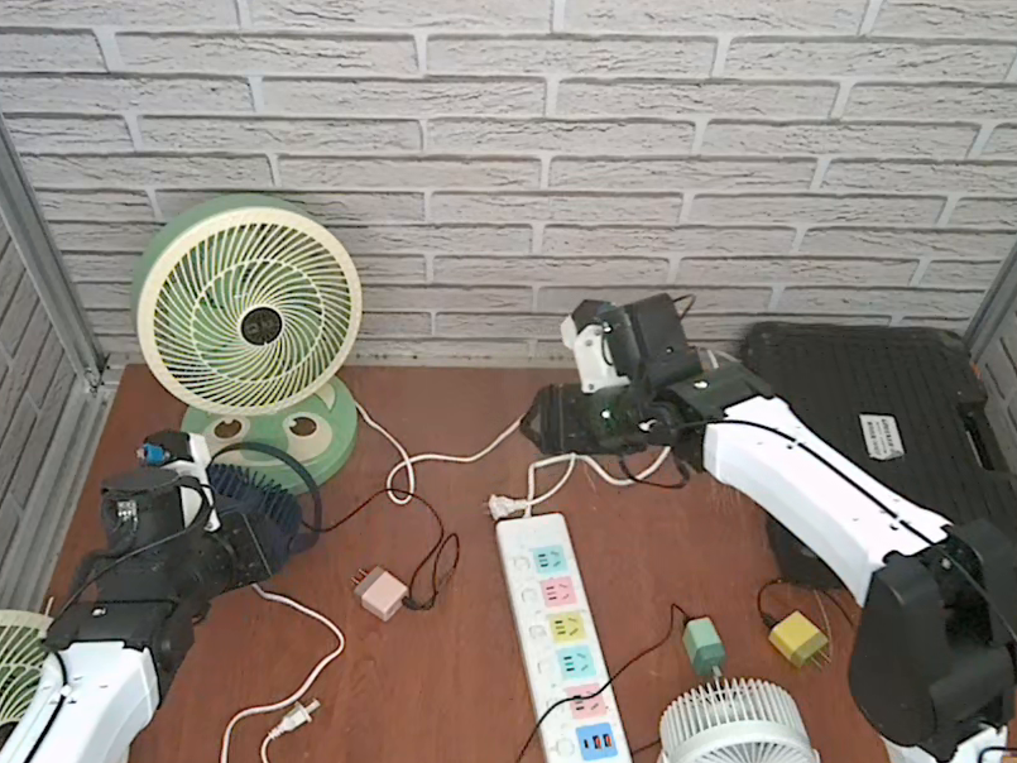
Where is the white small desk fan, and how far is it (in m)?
(733, 749), 0.772 m
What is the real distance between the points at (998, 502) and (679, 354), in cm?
49.2
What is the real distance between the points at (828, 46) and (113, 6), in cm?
71.6
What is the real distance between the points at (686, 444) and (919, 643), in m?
0.24
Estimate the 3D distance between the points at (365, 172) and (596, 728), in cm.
65.4
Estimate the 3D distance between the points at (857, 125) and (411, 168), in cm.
49.4
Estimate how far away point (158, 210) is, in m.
1.08
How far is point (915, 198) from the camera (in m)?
1.07
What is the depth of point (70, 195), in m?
1.06
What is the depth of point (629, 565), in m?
1.04
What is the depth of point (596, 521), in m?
1.07
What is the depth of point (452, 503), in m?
1.08
